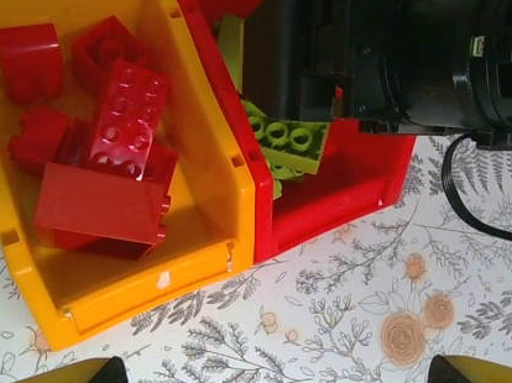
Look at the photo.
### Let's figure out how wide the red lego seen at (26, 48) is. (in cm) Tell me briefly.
Somewhere near 3.2 centimetres.

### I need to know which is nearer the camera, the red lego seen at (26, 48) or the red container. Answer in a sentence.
The red lego is closest.

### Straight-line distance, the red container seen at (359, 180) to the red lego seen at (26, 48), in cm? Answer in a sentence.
That's roughly 22.7 centimetres.

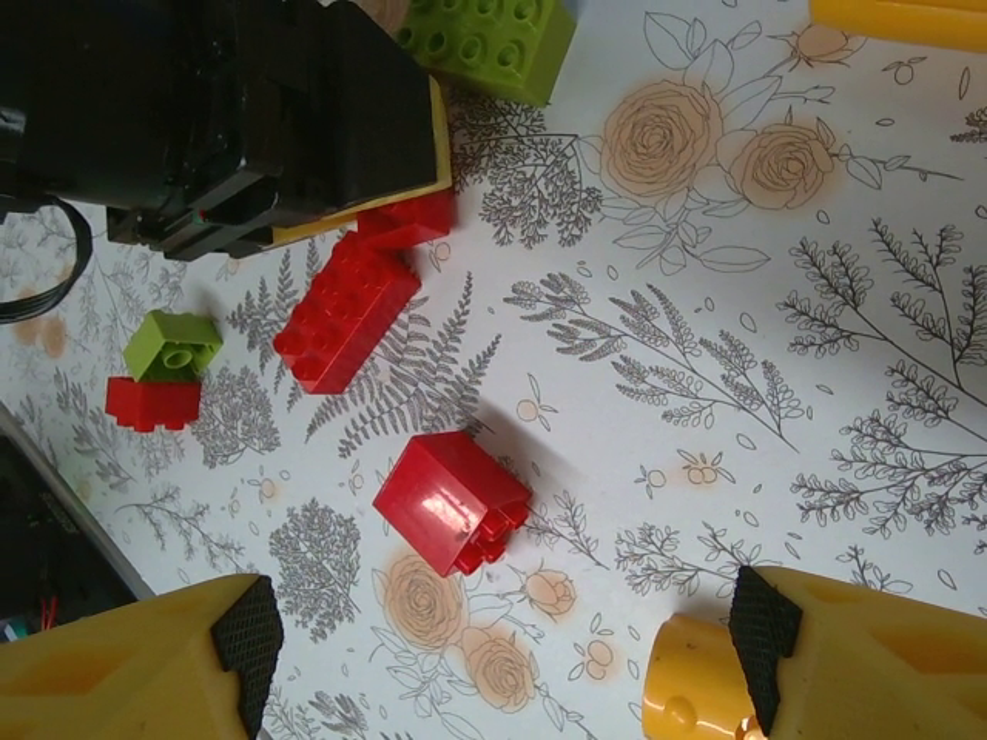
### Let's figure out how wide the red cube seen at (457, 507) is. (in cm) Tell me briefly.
Somewhere near 5.1 centimetres.

